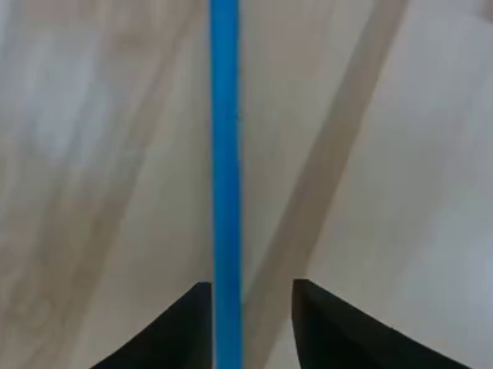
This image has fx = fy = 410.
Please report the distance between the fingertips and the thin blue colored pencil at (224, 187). 3.2 cm
